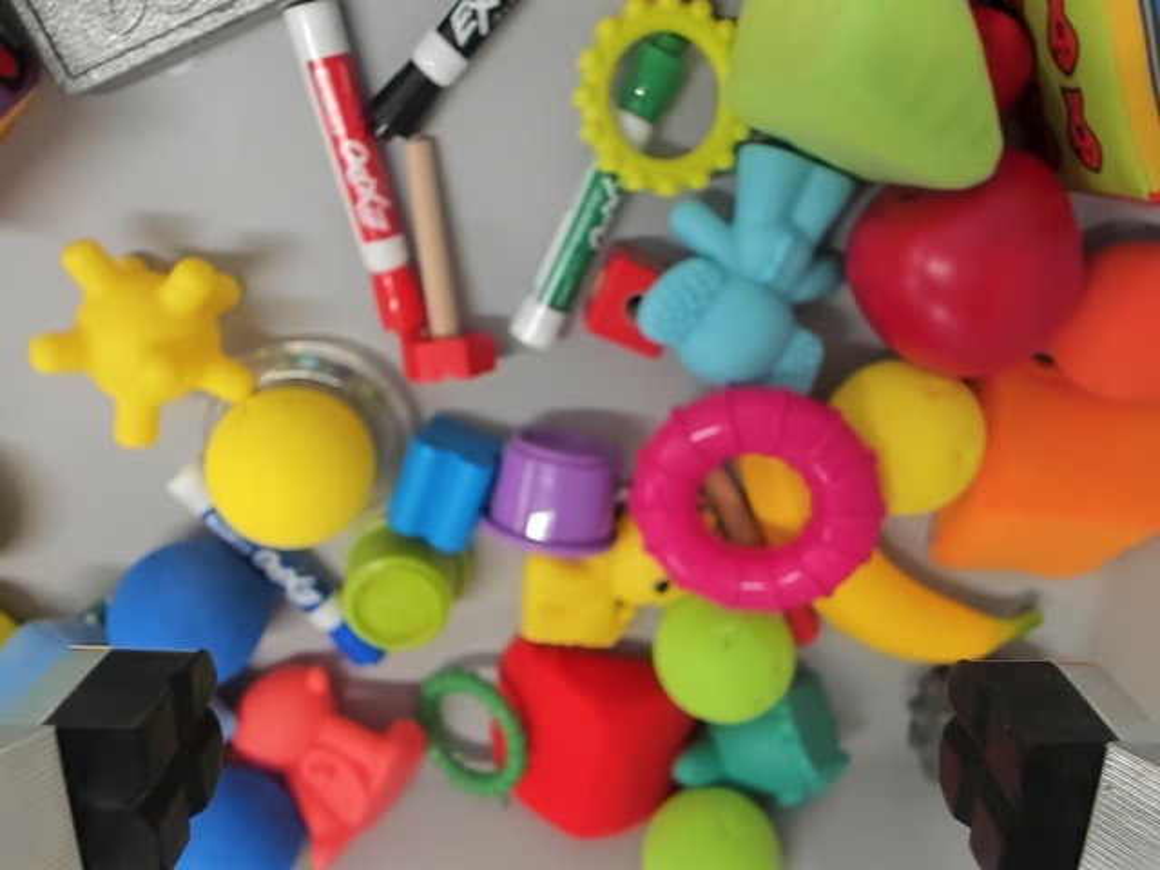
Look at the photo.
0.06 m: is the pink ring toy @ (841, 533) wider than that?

yep

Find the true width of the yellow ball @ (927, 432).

My estimate is 0.04 m.

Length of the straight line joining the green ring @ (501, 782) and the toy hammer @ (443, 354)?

That's roughly 0.21 m.

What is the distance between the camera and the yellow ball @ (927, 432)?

The yellow ball @ (927, 432) sits about 0.35 m away.

